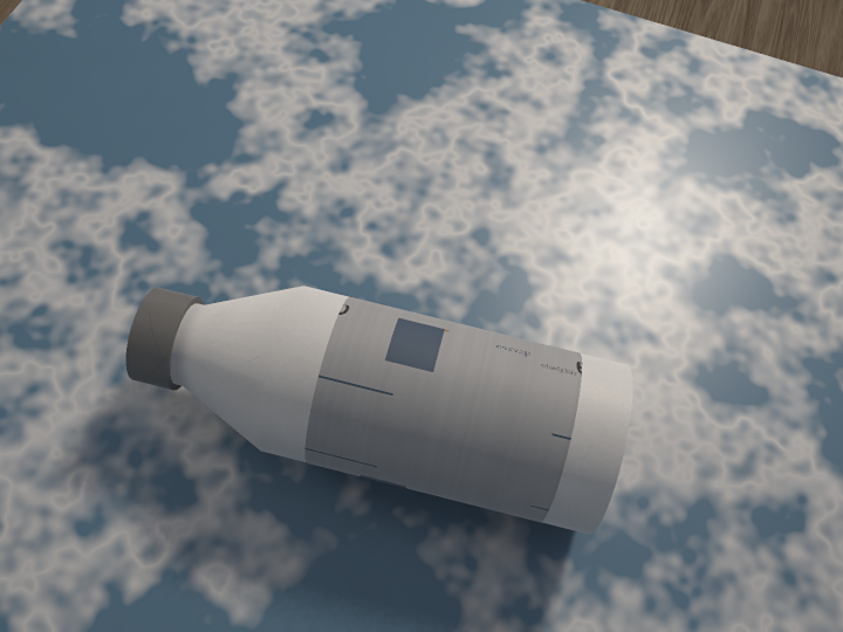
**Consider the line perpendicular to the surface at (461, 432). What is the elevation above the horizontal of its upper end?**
54°

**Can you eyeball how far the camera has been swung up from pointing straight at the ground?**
29°

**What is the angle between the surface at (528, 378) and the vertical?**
82°

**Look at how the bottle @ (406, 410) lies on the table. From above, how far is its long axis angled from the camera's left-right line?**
13°

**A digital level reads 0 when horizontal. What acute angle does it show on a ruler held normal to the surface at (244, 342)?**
63°

